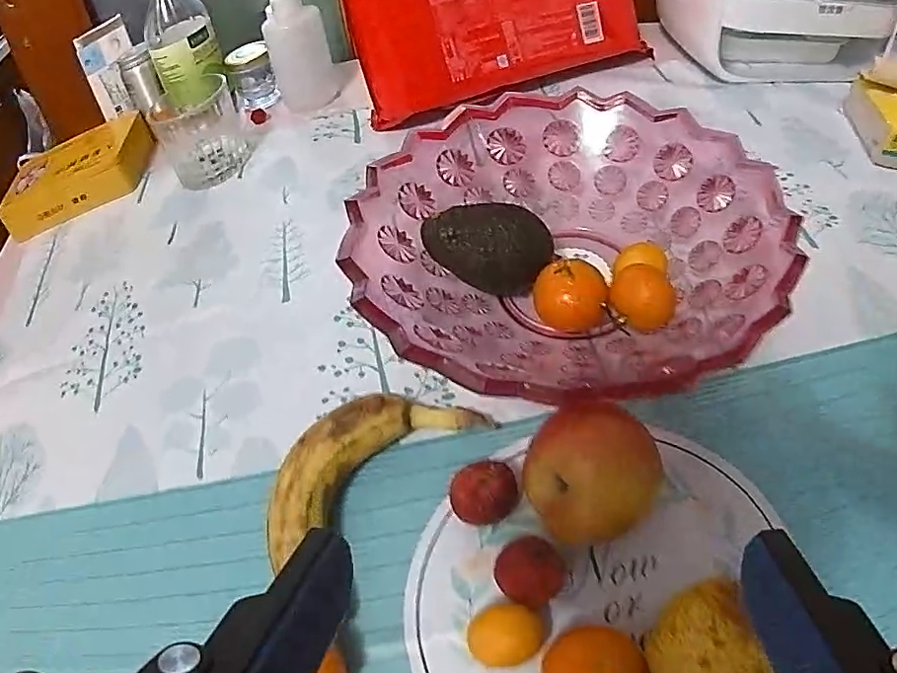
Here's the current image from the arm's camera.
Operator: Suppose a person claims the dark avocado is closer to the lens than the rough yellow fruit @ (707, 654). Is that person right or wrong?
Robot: wrong
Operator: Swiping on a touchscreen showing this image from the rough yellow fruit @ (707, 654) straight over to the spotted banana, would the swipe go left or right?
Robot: left
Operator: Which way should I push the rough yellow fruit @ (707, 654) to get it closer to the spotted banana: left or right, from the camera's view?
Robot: left
